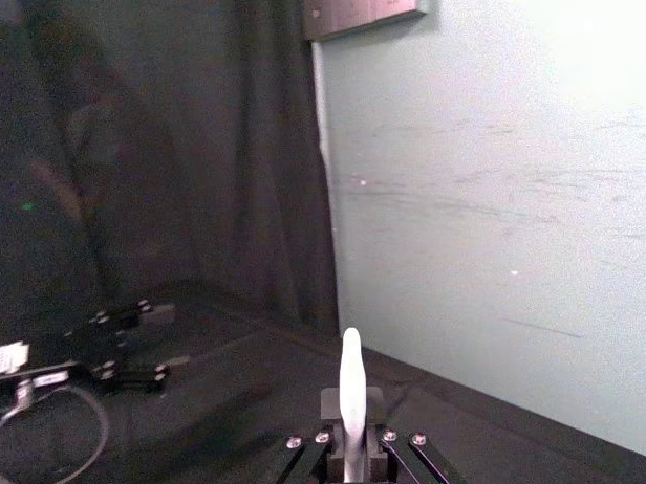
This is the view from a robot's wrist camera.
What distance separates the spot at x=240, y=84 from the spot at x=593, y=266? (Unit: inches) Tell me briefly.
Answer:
Straight line: 27.9 inches.
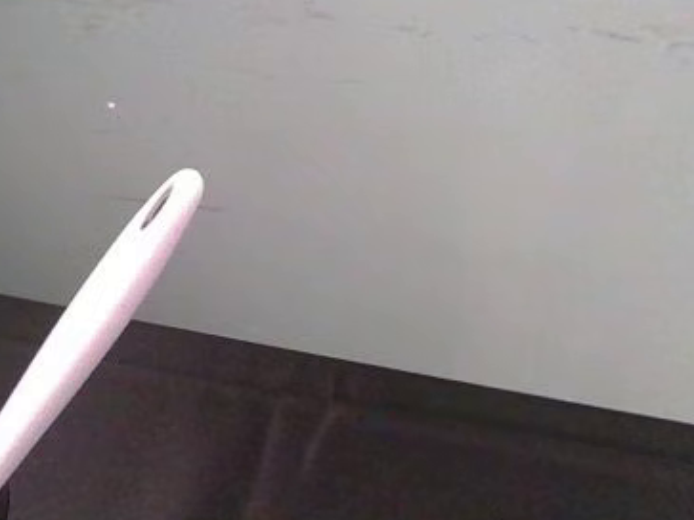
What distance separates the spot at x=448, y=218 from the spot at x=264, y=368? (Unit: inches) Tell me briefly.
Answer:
Straight line: 13.3 inches.
